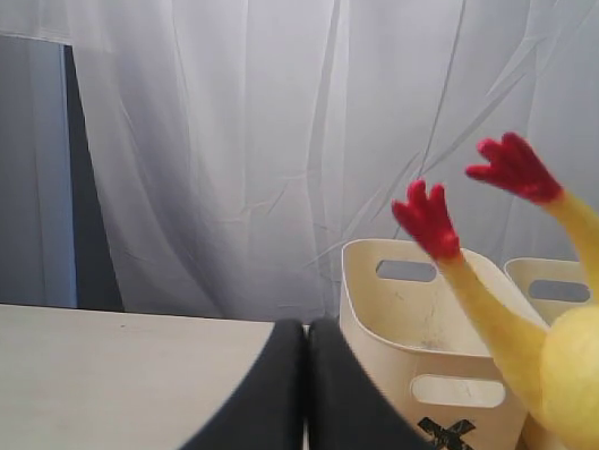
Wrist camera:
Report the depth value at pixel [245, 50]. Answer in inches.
roughly 30.6 in
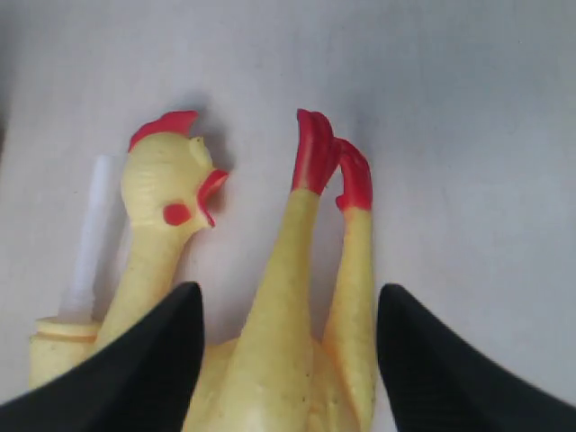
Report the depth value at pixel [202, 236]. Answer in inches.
roughly 10.5 in
